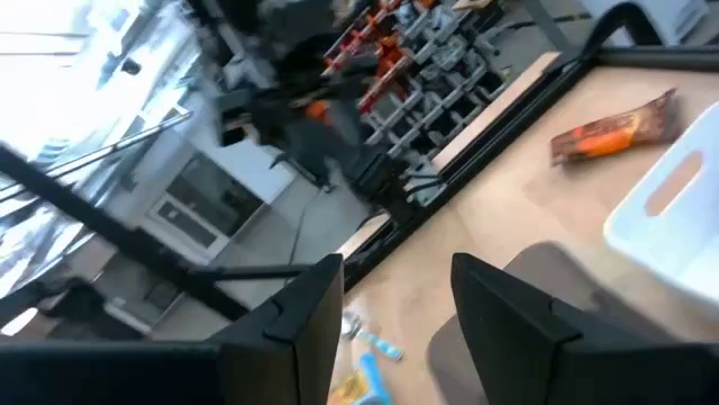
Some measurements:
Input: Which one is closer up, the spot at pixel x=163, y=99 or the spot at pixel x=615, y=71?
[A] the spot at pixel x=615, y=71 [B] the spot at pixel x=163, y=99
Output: [A] the spot at pixel x=615, y=71
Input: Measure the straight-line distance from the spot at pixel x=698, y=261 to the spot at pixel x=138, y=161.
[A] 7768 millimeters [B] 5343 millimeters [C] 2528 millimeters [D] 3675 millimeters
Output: [B] 5343 millimeters
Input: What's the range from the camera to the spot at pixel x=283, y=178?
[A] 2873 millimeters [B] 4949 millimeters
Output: [B] 4949 millimeters
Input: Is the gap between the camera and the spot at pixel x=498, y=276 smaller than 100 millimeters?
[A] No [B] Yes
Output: [B] Yes
